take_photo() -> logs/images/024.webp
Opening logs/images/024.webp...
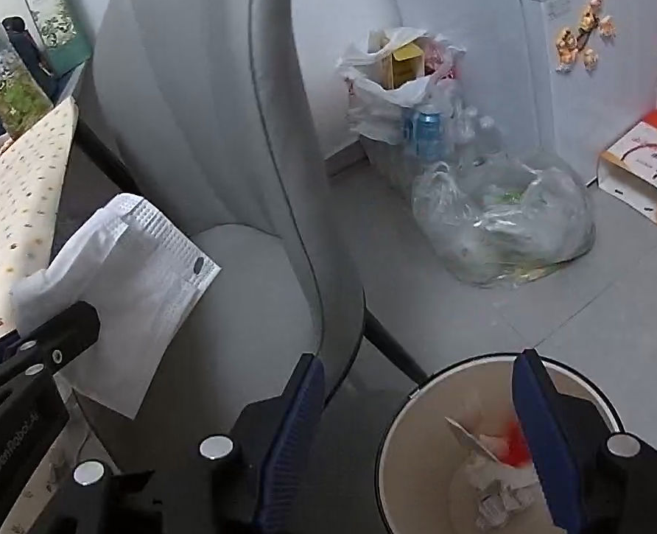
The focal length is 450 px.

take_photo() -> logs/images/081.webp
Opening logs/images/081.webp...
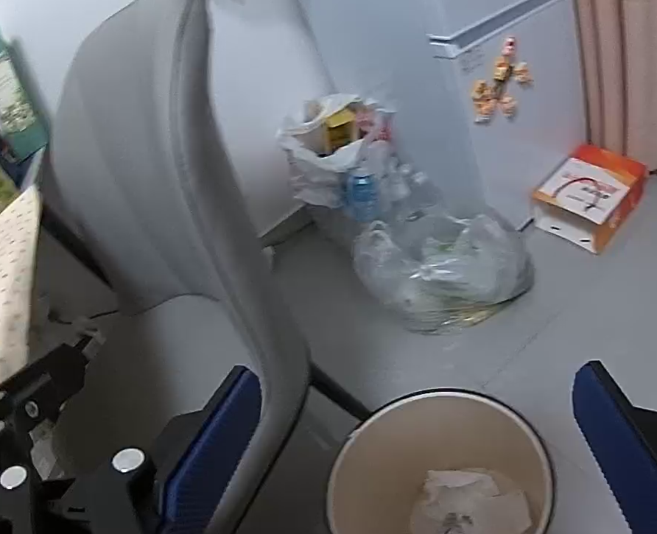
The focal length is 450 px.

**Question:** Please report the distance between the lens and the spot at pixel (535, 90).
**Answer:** roughly 0.888 metres

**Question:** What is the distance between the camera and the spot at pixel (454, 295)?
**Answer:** roughly 0.924 metres

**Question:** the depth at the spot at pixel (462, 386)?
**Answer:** roughly 0.905 metres

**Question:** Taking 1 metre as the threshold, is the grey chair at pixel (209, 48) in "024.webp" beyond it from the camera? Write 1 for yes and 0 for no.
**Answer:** 0

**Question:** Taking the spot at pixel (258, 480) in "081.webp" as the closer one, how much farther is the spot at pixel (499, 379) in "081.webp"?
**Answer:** roughly 0.354 metres

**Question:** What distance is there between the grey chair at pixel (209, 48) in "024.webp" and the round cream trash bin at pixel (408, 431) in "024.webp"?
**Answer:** roughly 0.491 metres

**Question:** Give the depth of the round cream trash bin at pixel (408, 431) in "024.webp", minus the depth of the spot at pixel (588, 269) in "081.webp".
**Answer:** -0.493 metres

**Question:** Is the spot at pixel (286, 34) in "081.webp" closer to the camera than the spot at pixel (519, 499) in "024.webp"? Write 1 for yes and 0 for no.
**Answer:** 0

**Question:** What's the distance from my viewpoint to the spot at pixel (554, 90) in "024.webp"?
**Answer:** roughly 0.739 metres

